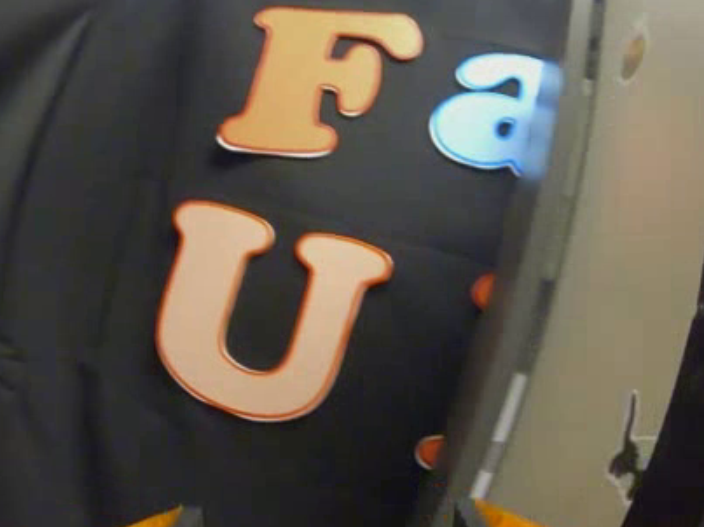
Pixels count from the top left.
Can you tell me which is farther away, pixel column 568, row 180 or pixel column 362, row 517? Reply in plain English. Pixel column 362, row 517 is further away.
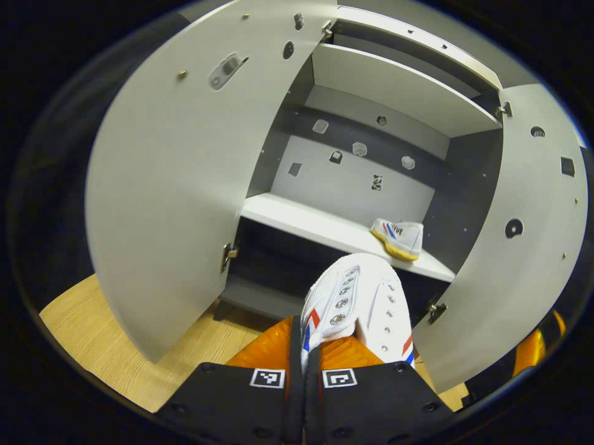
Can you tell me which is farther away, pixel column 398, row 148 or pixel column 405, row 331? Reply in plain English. Pixel column 398, row 148 is further away.
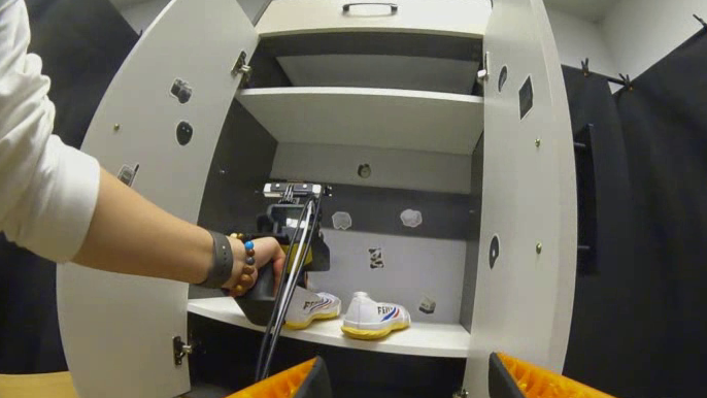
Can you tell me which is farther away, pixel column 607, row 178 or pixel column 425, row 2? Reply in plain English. Pixel column 607, row 178 is further away.
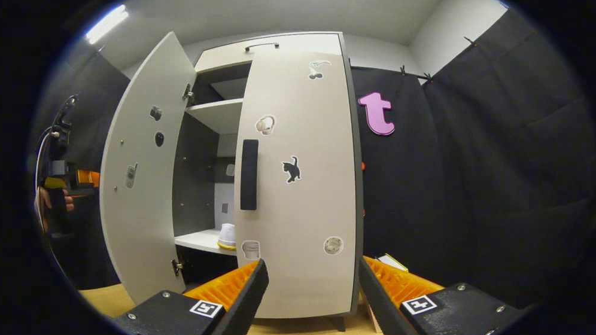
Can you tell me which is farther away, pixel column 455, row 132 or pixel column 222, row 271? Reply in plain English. Pixel column 455, row 132 is further away.
